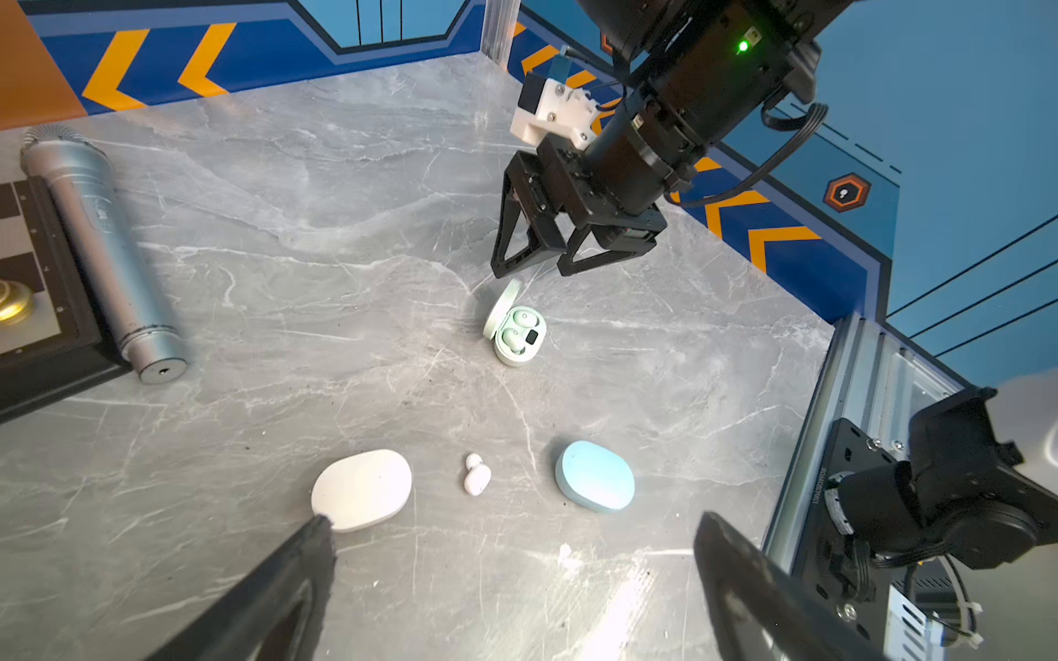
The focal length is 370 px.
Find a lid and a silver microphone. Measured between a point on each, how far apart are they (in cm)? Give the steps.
Lid: pixel (505, 304), depth ≈ 32.5 cm
Silver microphone: pixel (108, 255), depth ≈ 26.5 cm
Offset in the image plane ≈ 28.4 cm
Depth offset = 32.5 − 26.5 = 6.0 cm
Straight-line distance = √(offset in the image plane² + depth offset²) = √(28.4² + 6.0²) = 29.0 cm
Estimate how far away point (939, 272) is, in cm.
45.5
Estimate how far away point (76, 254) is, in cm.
26.3
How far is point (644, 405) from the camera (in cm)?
35.3
